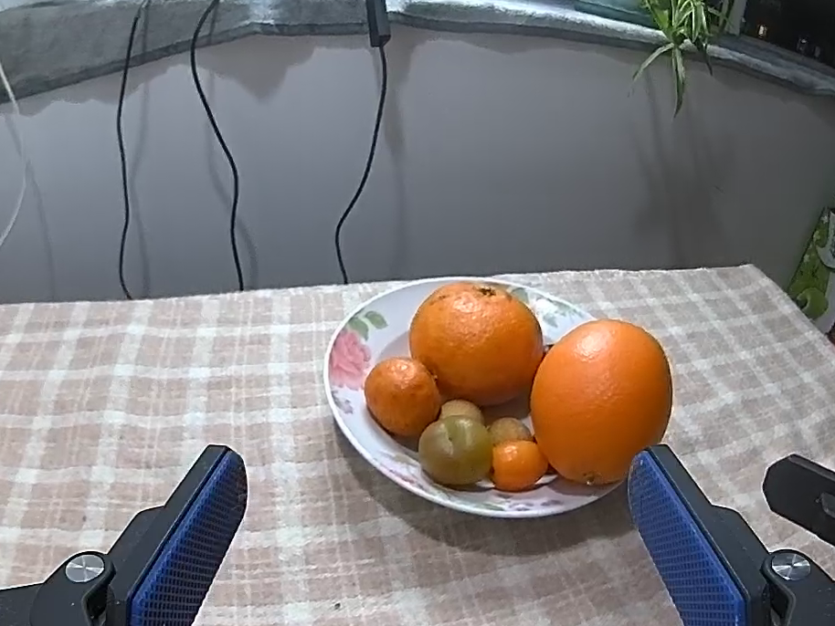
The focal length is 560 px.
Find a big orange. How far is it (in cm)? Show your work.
Location: (603, 387)
Opposite edges: (601, 320), (601, 484)
Size in pixels = 484 - 320 = 164 px
Actual size ≈ 7.3 cm
Depth = focal length · actual size / size in pixels = 560 · 7.3 / 164 = 24.9 cm
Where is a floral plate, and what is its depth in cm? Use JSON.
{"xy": [375, 333], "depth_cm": 32.8}
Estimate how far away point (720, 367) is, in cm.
37.8
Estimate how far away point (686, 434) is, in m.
0.32
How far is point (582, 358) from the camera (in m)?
0.24
